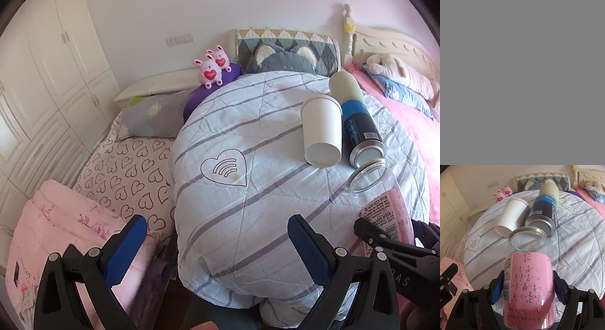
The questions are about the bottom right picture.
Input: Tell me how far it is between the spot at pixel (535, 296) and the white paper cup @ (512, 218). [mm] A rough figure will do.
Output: 154 mm.
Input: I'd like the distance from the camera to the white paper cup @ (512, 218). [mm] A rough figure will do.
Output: 165 mm.
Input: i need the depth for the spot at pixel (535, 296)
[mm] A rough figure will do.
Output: 63 mm.
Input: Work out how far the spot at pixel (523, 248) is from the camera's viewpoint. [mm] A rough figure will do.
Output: 91 mm.
